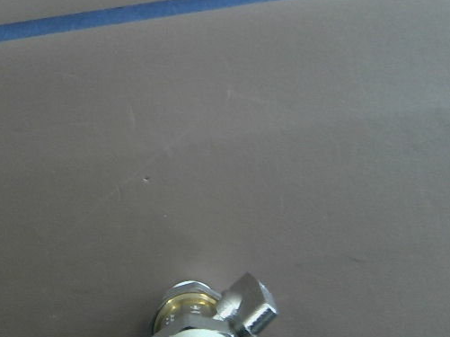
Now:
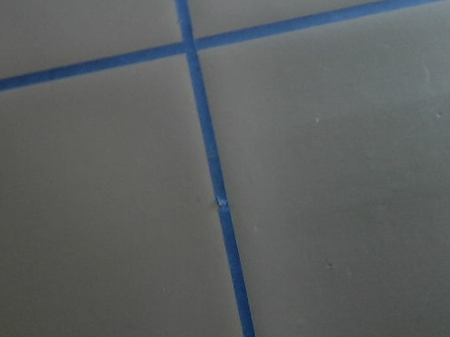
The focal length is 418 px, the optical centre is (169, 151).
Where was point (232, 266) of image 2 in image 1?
out of view
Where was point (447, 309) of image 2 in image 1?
out of view
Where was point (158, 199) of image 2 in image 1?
out of view
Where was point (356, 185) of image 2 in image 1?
[19, 278]
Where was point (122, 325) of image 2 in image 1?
out of view
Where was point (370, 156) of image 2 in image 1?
[43, 236]
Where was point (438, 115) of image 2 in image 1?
[147, 180]
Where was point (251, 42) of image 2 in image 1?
out of view
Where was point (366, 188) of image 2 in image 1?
[33, 283]
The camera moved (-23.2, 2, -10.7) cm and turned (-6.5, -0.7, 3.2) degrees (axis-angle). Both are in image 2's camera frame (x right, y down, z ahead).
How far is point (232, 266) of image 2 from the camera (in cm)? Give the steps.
Same point in image 1: out of view, so can't triangulate
Depth by eye ≈ 35.2 cm
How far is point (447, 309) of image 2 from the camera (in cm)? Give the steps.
Same point in image 1: out of view, so can't triangulate
Depth by eye ≈ 35.1 cm
